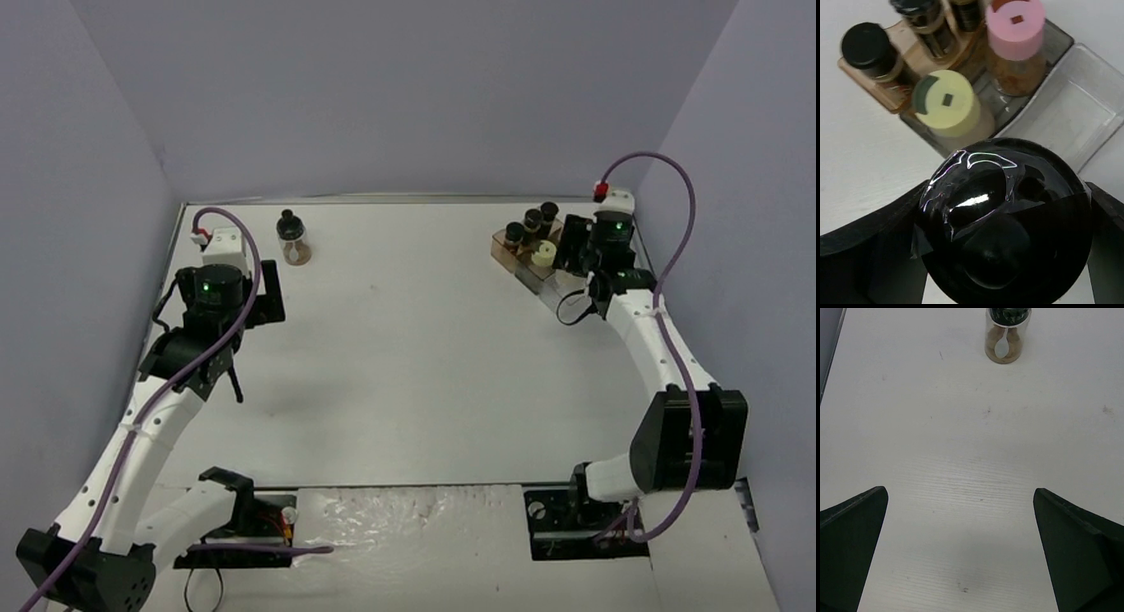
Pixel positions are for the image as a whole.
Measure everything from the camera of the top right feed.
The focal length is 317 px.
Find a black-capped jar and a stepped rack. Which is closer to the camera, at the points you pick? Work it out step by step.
Black-capped jar: at (994, 225), depth ≈ 10.5 cm
Stepped rack: at (1091, 108), depth ≈ 34.1 cm
Comparison: 10.5 < 34.1
Answer: black-capped jar
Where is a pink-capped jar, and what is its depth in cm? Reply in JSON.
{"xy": [1014, 17], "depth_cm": 24.5}
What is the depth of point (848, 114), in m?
0.35
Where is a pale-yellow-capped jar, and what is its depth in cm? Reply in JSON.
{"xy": [946, 100], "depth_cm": 23.6}
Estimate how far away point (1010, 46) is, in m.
0.25
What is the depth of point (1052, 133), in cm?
33.8
